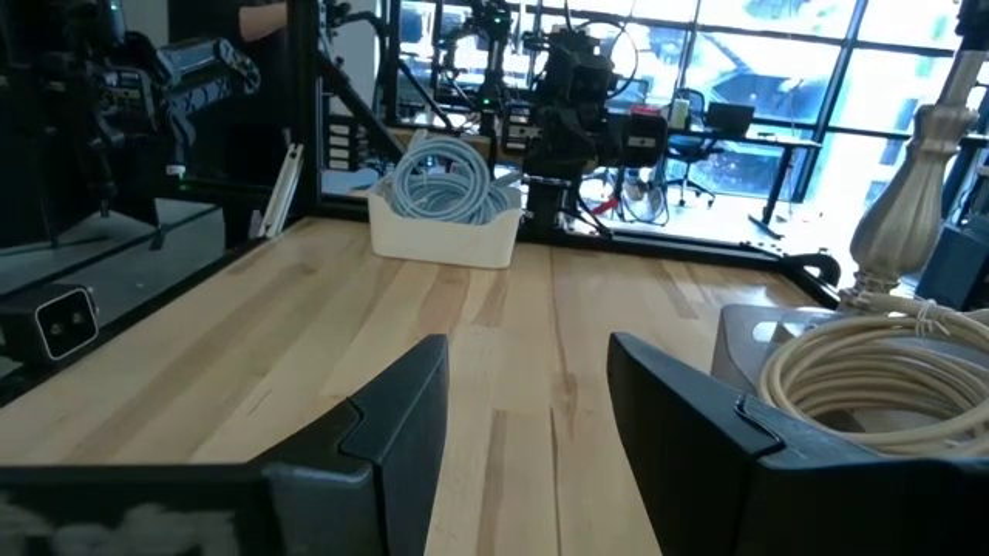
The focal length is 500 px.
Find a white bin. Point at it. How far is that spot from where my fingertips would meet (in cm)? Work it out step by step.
Where the fingertips would meet: at (540, 363), depth ≈ 10.9 cm
White bin: at (448, 240), depth ≈ 62.7 cm
Forward = object depth − fingertip depth = 62.7 − 10.9 = 51.8 cm
Right of the fingertips ≈ -6.4 cm
Down from the fingertips ≈ -6.6 cm
Distance = √(forward² + right² + down²) = √(51.8² + (-6.4)² + (-6.6)²) = 52.6 cm
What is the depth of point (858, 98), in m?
4.12
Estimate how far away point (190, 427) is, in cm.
32.8
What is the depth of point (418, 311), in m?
0.52
